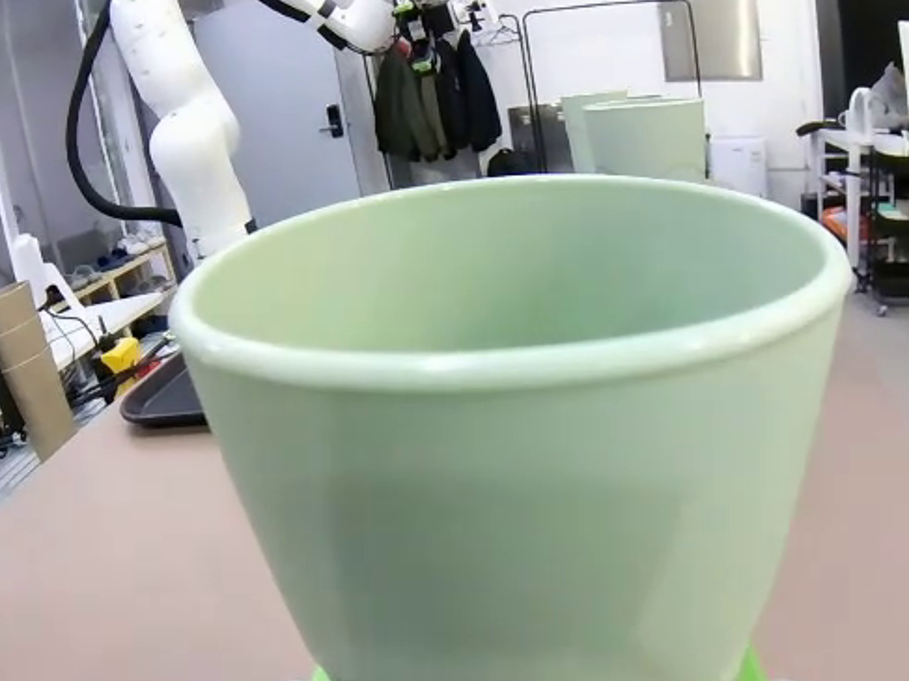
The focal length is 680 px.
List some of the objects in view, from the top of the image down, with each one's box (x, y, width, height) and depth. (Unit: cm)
dark jacket: [457, 32, 45, 121], 375.0 cm
dark jacket: [435, 39, 35, 112], 371.4 cm
dark jacket: [375, 45, 64, 115], 386.7 cm
dark jacket: [418, 75, 37, 84], 369.1 cm
yellow tool: [101, 338, 41, 59], 91.2 cm
black tray: [121, 354, 86, 75], 49.8 cm

